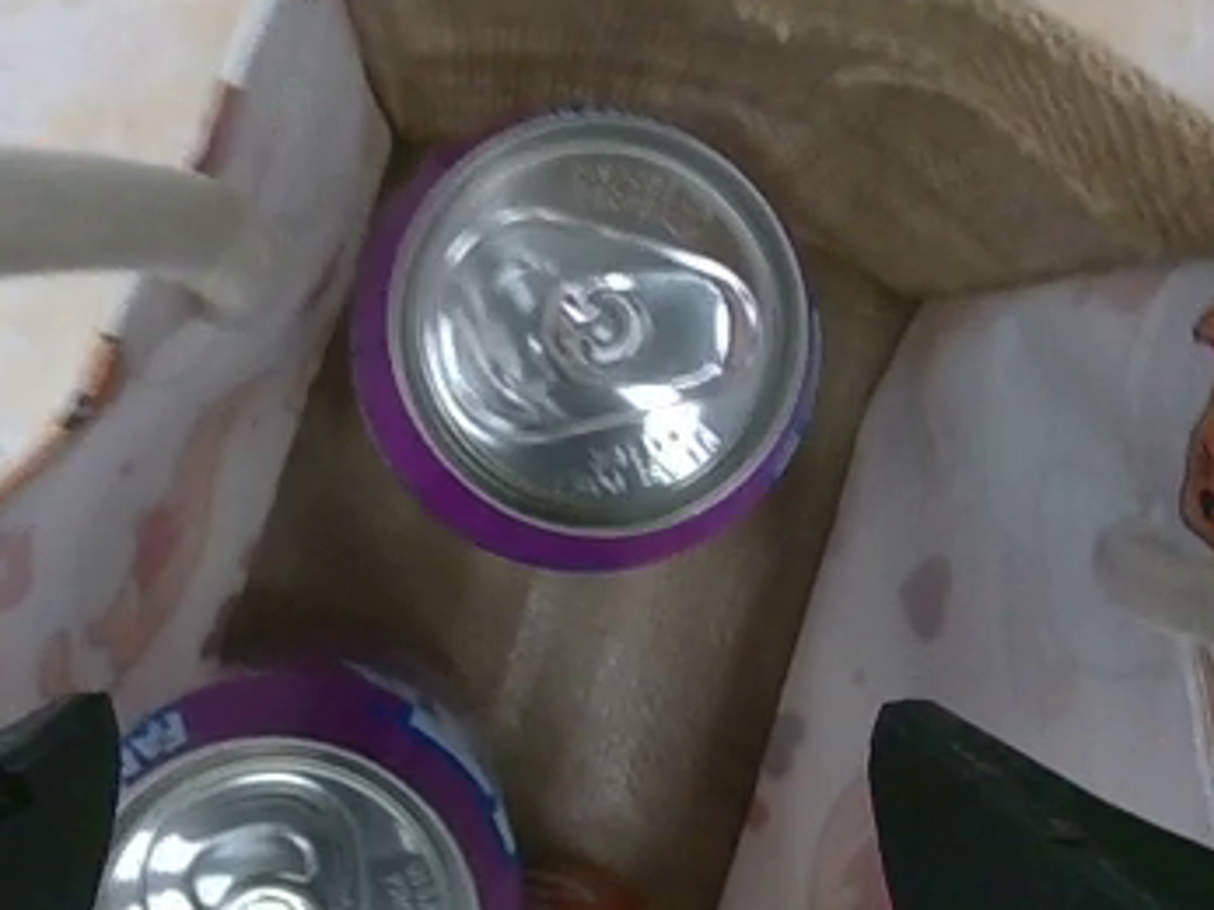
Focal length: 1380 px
Quick check: width of the purple can at 582,302 in centimetres? Digits only.
5.9
What distance separates the purple can at 582,302 from the camera in centimetres? Digits only.
17.7
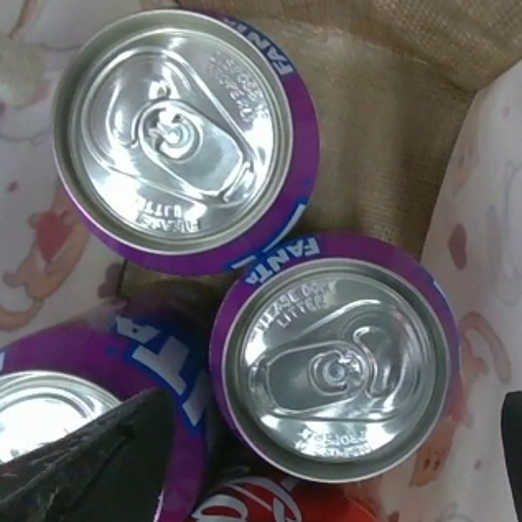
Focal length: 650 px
What distance separates the purple can at 186,145 from the camera in centimetres? Digits only.
14.4
